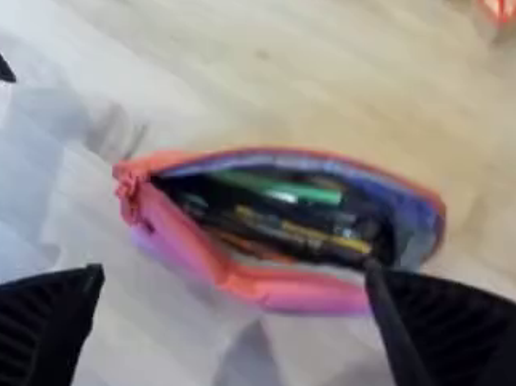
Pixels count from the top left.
please estimate depth for the bag
Roughly 15.5 inches.
To grasp the bag, what opening width is needed?
I'd estimate 4.0 inches.
The bag — real length?
I'd say 8.4 inches.
